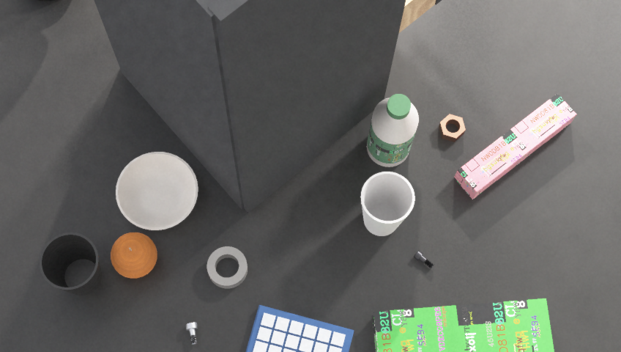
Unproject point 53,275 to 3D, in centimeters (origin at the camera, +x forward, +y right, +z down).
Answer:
(135.4, -33.3, 12.8)

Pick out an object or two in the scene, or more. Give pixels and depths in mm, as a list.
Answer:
- nut (455,122): 1474 mm

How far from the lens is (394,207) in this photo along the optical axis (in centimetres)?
143.3

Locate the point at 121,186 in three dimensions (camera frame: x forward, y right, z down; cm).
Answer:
(142.3, -25.6, 1.4)

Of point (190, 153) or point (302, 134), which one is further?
point (190, 153)

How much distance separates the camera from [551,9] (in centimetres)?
154.3

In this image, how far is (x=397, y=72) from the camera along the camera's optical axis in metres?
1.508

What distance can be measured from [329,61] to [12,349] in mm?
581

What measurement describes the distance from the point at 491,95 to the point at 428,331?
1.179 feet

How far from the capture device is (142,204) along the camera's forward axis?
143.6 centimetres

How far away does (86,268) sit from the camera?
140.7cm

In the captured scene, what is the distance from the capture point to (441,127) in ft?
4.805

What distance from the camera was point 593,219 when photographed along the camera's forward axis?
4.740 ft

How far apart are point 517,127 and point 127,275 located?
567mm

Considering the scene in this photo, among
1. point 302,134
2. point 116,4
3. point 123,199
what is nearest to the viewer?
point 116,4

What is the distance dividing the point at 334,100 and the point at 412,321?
30.8cm

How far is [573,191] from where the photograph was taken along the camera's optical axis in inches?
57.37
